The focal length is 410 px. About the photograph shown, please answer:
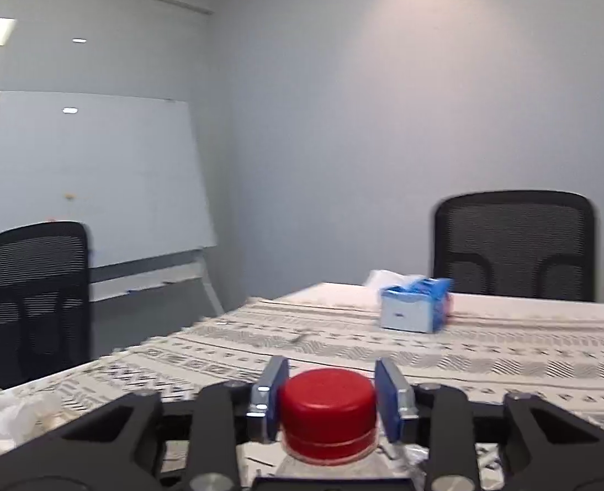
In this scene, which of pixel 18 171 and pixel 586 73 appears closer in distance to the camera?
pixel 586 73

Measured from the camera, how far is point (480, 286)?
1022 mm

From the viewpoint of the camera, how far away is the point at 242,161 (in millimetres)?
2368

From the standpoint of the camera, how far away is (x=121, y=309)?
1955mm

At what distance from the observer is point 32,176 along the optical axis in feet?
5.192

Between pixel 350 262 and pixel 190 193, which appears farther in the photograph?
pixel 190 193

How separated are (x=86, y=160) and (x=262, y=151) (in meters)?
0.958

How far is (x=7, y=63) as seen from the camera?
149.6cm

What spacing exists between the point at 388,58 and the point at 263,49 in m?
0.811

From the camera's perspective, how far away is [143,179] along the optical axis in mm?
2056

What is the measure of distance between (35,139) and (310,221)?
1.441 metres

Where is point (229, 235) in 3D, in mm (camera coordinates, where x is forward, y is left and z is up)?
(2468, 434, 65)

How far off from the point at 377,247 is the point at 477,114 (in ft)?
2.494

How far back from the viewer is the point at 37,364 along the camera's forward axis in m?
0.930

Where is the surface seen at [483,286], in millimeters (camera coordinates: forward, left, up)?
(1017, -475, -104)

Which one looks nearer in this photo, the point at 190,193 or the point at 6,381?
the point at 6,381

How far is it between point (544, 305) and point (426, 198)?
3.364ft

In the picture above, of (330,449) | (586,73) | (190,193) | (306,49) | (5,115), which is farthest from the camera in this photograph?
(190,193)

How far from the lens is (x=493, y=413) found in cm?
8.1

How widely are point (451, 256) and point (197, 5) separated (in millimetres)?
2391

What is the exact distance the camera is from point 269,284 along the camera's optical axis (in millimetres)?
2314

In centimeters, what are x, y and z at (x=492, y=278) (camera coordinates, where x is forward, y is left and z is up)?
(100.4, -49.6, -8.2)

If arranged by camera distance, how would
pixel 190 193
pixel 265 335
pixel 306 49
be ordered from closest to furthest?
pixel 265 335, pixel 306 49, pixel 190 193
